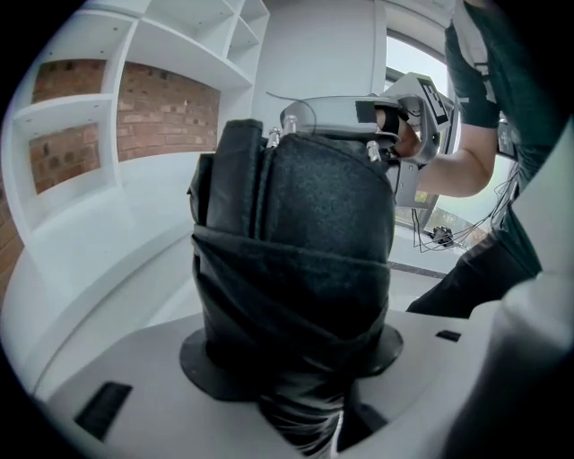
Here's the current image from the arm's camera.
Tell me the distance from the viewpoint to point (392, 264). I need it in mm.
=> 1141 mm
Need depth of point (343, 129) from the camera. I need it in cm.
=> 8.7 cm
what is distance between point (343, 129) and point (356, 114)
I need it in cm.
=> 1.7 cm
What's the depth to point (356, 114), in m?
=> 0.080 m
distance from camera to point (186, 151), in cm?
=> 61.9 cm
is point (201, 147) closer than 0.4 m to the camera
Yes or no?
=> no
